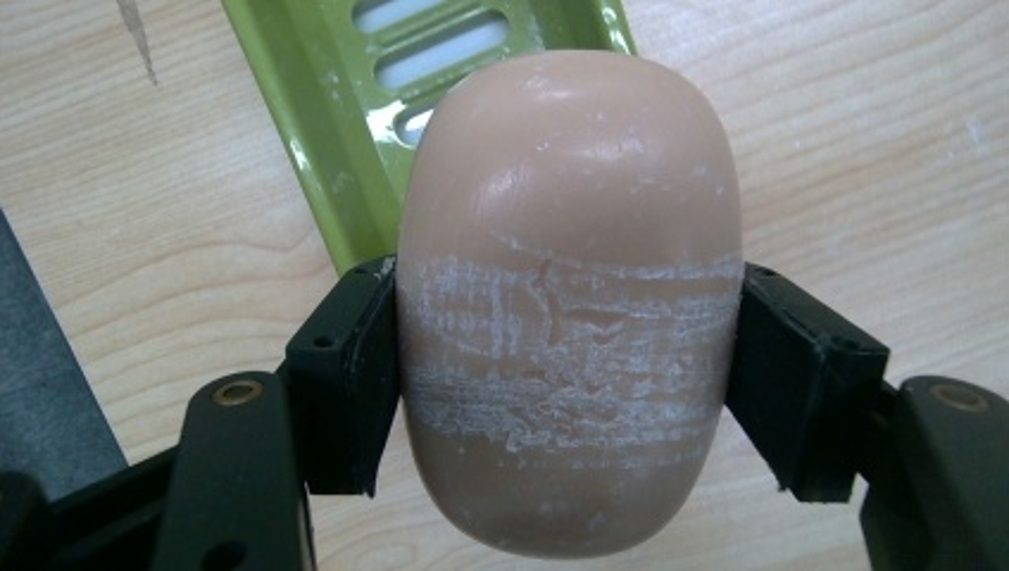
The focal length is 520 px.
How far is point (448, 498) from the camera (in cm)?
8.2
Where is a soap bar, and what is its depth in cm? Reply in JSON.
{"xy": [569, 270], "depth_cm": 6.4}
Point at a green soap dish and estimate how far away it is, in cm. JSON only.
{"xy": [358, 63], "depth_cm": 15.8}
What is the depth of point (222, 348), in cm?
18.4
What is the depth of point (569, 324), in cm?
6.6
